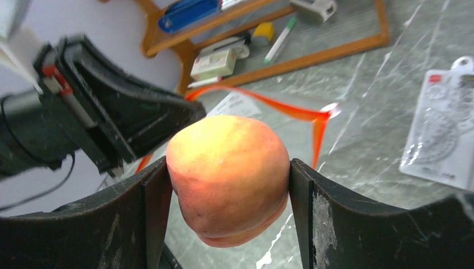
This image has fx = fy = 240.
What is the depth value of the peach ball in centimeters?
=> around 11.2 cm
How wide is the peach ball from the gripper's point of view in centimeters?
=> around 6.1 cm
